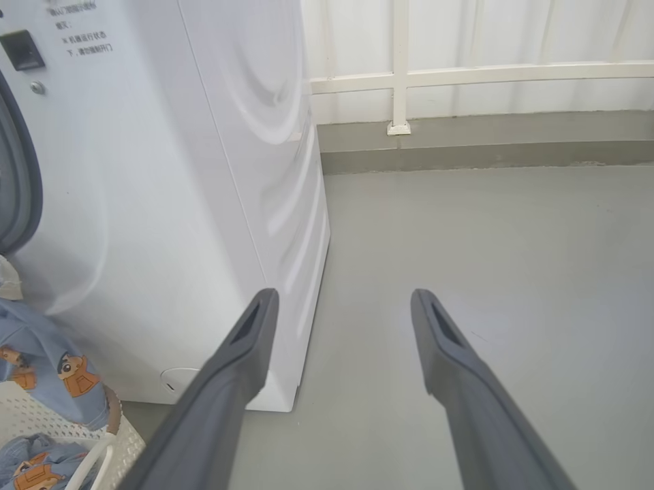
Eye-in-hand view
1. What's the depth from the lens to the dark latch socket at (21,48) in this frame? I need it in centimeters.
20.3 centimeters
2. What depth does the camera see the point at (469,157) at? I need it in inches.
35.7 inches
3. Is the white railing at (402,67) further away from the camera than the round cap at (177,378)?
yes
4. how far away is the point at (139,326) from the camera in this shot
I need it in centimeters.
35.1 centimeters
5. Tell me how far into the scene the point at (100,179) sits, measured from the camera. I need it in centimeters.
24.1 centimeters
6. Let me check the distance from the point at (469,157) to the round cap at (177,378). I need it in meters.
0.856 meters
